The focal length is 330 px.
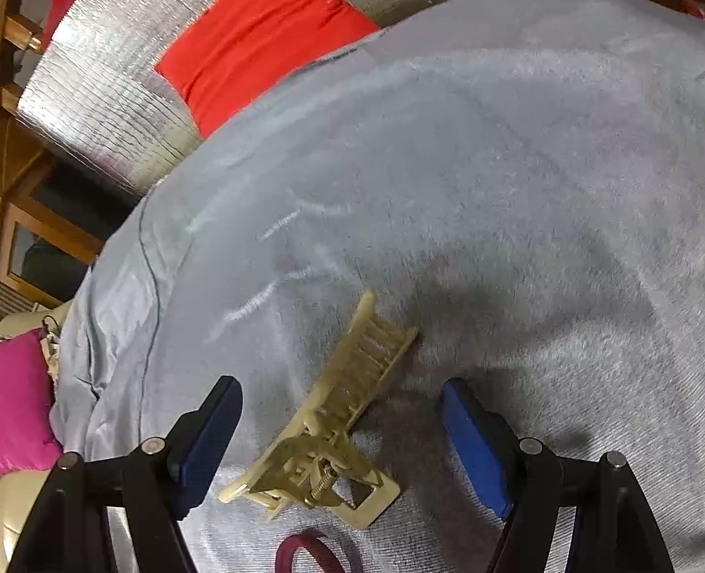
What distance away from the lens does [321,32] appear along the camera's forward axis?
43.0 cm

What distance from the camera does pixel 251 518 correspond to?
5.59 inches

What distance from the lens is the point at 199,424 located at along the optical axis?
0.261 feet

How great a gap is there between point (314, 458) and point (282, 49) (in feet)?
1.963

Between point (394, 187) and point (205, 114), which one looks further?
point (205, 114)

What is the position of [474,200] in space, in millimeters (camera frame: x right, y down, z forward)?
(62, -44, 152)

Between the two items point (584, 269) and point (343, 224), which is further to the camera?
point (343, 224)

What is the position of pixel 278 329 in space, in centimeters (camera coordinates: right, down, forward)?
(-4.6, 2.7, 19.6)

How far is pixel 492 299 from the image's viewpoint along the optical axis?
0.125 metres

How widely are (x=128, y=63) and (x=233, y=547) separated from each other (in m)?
0.920

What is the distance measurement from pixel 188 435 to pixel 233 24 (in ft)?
2.290

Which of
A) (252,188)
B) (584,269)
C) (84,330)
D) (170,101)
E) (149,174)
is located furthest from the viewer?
(149,174)

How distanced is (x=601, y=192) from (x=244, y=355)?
22.9 cm

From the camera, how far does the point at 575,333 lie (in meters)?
0.097

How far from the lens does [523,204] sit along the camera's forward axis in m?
0.135

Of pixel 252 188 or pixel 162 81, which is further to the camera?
pixel 162 81

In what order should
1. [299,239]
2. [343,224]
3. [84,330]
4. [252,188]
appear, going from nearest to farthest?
1. [343,224]
2. [299,239]
3. [252,188]
4. [84,330]

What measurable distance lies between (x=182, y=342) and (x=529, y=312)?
296 millimetres

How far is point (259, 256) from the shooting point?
9.95 inches

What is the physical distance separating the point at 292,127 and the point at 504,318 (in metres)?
0.331

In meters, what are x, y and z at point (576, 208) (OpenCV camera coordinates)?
(0.100, -0.035, 0.117)

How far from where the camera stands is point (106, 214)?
73.9cm

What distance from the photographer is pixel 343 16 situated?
0.421 metres
